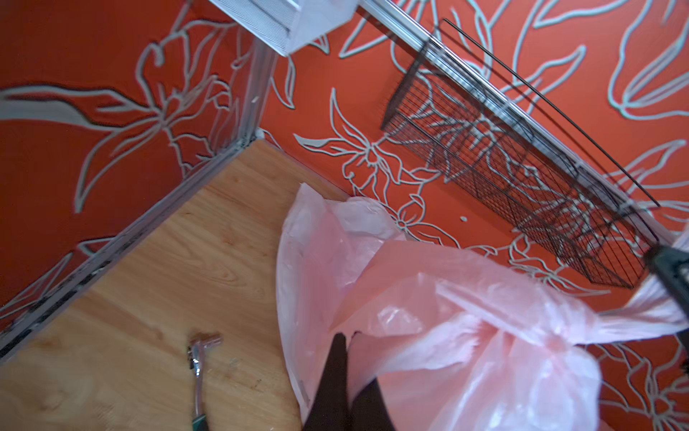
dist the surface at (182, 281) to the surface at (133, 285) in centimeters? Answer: Approx. 6.0 centimetres
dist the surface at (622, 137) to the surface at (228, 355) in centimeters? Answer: Approx. 76.7 centimetres
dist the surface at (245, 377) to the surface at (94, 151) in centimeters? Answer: Approx. 34.0 centimetres
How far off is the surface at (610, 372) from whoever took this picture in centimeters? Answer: Approx. 70.2 centimetres
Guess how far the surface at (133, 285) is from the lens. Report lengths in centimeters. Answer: Approx. 35.7 centimetres
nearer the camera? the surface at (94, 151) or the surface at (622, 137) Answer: The surface at (94, 151)
